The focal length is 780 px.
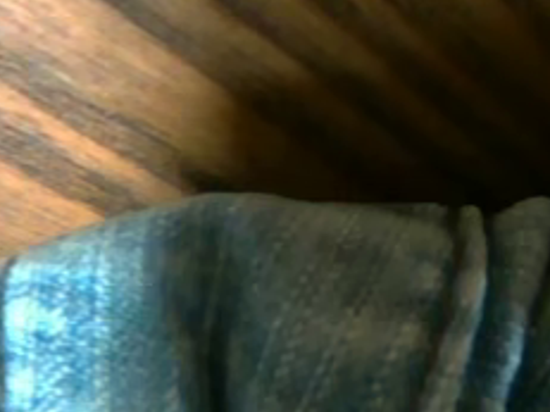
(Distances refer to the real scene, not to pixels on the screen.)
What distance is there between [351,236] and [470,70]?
2.0 cm

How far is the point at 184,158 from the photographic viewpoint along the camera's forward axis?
0.257 feet

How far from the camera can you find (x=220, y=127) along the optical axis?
0.08 metres

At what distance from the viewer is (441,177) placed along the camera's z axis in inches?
3.21

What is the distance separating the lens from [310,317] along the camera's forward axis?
6.5 cm

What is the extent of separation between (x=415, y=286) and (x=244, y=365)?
16 mm

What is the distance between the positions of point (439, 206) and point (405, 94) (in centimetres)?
1.5

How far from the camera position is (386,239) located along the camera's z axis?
0.07m

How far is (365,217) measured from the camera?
71 mm

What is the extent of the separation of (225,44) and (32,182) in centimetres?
2.5

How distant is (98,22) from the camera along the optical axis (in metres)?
0.07

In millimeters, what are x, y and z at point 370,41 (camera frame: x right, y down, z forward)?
(9, -14, 71)

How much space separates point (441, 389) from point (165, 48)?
3.8cm

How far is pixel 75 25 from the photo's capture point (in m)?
0.07

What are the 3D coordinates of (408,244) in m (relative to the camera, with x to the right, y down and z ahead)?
(0.012, 0.003, 0.069)

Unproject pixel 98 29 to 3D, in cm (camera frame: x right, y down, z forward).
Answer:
(-1.5, -1.5, 6.9)

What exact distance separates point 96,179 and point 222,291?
0.84 inches

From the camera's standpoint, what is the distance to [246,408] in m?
0.06
